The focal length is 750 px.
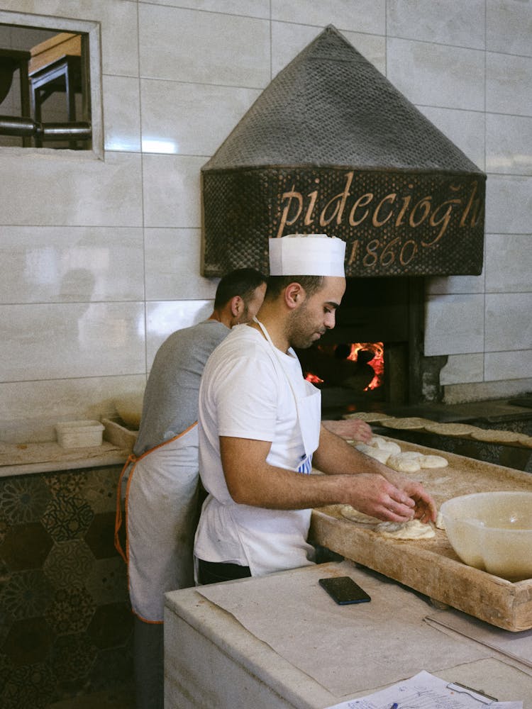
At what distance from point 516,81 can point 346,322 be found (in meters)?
2.00

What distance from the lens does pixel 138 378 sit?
3.85 m

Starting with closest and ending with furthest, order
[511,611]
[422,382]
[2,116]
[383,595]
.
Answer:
[511,611] → [383,595] → [2,116] → [422,382]

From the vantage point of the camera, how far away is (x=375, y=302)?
452 centimetres

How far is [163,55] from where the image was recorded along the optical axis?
3.81m

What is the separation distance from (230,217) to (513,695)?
2712 mm

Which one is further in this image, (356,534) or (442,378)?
(442,378)

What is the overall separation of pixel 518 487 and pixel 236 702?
1223 mm

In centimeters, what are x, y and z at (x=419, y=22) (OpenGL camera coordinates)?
(92, 199, -447)

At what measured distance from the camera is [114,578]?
320 cm

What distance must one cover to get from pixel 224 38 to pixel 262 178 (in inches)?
39.4

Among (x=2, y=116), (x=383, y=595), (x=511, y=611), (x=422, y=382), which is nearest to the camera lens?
(x=511, y=611)

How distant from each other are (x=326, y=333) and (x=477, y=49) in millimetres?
2071

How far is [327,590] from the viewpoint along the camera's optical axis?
176cm

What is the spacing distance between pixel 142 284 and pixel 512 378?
257 cm

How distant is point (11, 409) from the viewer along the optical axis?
3.59 m

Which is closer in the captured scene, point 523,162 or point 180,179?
point 180,179

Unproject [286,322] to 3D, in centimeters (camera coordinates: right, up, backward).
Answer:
(5, 8, -196)

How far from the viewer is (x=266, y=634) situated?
1.54 meters

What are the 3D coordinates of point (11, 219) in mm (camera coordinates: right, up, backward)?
(-1201, 638, -3525)

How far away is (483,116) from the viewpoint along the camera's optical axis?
4707 millimetres

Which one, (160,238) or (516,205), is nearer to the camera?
(160,238)

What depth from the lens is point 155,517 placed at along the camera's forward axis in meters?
2.80
